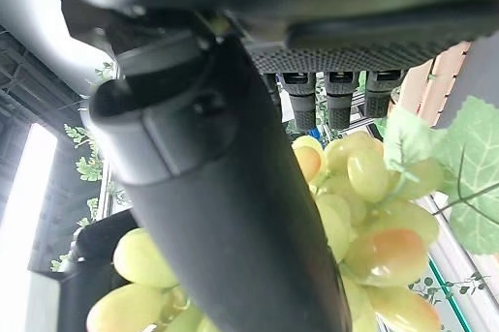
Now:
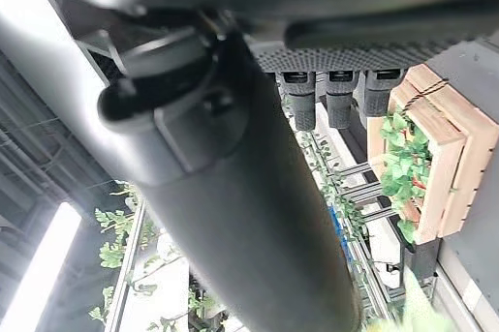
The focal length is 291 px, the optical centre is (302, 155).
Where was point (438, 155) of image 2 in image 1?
hidden
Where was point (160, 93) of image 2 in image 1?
on the gripper
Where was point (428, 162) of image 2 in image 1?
hidden
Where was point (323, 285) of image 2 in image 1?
on the gripper
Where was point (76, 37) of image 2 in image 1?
on the gripper
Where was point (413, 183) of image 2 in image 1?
hidden
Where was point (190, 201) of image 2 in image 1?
moved
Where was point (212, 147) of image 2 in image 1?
on the gripper
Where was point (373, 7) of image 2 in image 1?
on the gripper
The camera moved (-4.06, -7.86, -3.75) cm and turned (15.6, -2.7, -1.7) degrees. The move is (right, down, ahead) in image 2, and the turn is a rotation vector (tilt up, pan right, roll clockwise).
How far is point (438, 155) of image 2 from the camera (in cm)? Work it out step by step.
Same point in image 1: hidden, so can't triangulate
Depth by eye ~ 56.8 cm
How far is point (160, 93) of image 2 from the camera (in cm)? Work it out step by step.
Same point in image 1: it moves with the camera, so can't triangulate
Depth by eye ~ 5.5 cm
